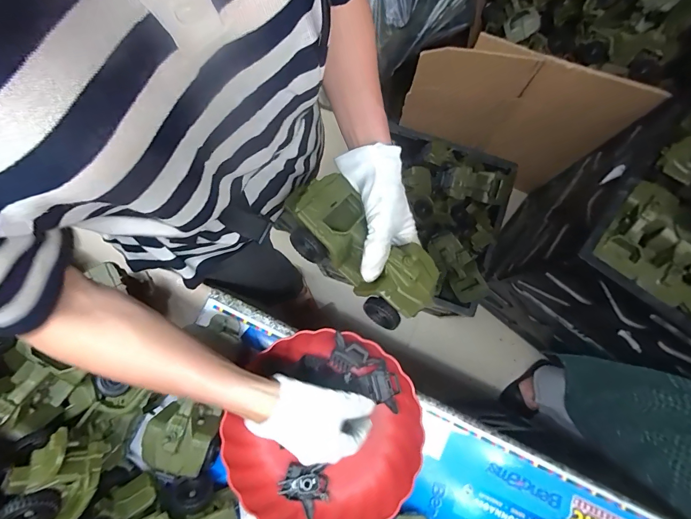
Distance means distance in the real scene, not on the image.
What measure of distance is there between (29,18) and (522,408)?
1.297 m

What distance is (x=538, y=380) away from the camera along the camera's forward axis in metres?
1.035

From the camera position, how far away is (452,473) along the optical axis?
0.484 m

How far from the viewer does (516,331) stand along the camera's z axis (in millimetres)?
1183

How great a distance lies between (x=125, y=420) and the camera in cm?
45.2

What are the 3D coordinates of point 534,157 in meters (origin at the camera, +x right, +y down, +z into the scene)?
(0.487, -0.262, 0.909)

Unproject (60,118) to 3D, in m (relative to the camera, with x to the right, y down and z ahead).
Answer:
(-0.132, -0.065, 0.165)

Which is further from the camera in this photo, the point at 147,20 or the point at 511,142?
the point at 511,142

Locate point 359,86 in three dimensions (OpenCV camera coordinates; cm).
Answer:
(1.5, -17.5, 35.7)

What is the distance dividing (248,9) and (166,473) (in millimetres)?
474

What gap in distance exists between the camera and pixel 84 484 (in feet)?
1.158

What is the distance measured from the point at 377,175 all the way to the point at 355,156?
0.032 metres

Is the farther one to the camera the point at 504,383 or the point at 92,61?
the point at 504,383

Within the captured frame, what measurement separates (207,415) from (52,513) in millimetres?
161

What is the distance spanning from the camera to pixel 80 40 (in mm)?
154

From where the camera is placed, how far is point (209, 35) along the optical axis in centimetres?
18.8

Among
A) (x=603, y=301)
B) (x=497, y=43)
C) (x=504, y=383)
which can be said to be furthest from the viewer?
(x=504, y=383)

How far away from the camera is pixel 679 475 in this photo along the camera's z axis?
1.759 feet

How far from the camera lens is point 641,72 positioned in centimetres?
71.5

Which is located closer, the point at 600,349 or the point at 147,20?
the point at 147,20

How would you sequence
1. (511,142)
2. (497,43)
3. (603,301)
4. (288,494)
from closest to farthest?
(288,494), (603,301), (497,43), (511,142)

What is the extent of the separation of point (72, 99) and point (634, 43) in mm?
1000

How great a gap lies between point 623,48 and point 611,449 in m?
0.855
